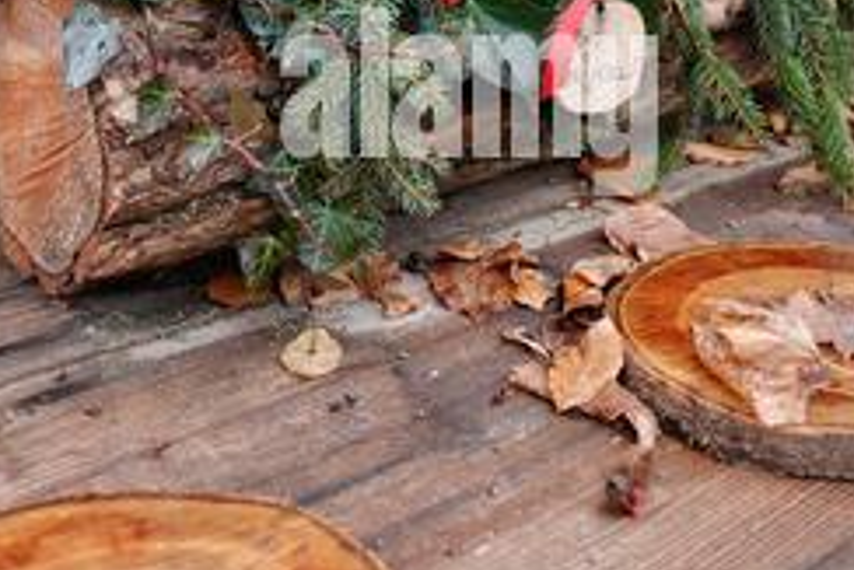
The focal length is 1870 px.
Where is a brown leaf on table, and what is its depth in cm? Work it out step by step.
Pixel: (488, 281)
Edge pixels: (428, 274), (551, 285)
Size in pixels = √((551 - 428)² + (285 - 274)²) = 123 px
True size ≈ 6.7 cm
Depth = focal length × true size / size in pixels = 1870 × 6.7 / 123 = 101.9 cm
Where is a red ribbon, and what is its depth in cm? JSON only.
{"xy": [572, 29], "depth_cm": 94.9}
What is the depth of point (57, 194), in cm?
94.8
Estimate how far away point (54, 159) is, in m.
0.945
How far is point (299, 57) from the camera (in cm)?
92.4
